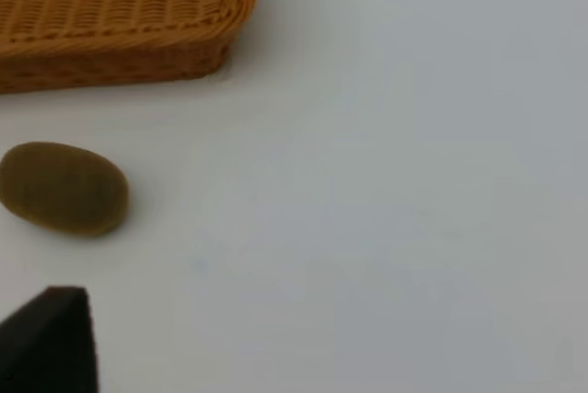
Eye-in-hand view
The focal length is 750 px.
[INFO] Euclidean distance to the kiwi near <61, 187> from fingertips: 13.7 inches
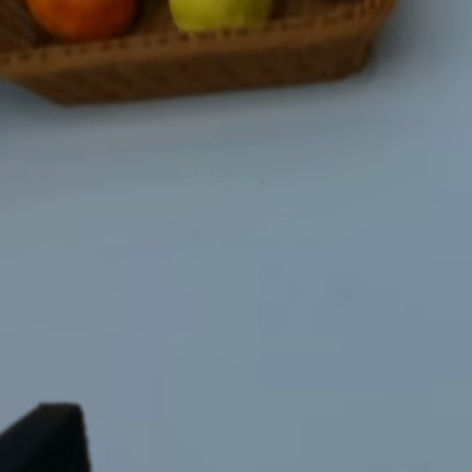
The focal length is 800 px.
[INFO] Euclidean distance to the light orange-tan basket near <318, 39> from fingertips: 14.8 inches
